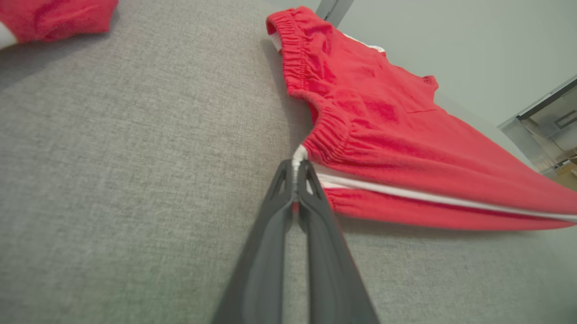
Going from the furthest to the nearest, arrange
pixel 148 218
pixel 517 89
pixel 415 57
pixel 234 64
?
pixel 517 89
pixel 415 57
pixel 234 64
pixel 148 218

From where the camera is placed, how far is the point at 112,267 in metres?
0.080

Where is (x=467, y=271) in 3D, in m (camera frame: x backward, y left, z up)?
(-0.159, -0.134, -0.087)

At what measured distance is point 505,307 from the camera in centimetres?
15.9

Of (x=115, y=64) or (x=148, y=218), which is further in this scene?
(x=115, y=64)

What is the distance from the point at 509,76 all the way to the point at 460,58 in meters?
0.247

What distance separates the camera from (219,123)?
13.2cm

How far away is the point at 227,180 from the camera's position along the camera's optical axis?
0.116m

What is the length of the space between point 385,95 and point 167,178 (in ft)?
0.708

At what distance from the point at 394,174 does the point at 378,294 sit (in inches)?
2.95

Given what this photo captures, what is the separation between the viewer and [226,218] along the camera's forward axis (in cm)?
10.6

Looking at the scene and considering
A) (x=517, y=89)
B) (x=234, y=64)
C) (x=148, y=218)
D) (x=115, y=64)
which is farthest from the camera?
(x=517, y=89)

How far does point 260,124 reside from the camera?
5.72 inches

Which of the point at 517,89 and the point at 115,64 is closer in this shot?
the point at 115,64

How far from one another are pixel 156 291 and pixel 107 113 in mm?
87

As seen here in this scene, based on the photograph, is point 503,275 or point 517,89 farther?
point 517,89

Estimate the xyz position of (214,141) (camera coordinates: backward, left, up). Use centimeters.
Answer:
(-12.4, 4.2, 0.8)

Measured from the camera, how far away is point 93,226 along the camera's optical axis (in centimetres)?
8.3

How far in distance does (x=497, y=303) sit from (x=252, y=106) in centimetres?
23.6

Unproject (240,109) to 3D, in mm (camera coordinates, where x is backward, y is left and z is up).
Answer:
(-145, 32, 31)

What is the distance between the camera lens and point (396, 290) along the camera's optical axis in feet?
0.416

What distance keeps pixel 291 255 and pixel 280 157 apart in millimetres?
57

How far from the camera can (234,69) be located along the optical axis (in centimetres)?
16.4
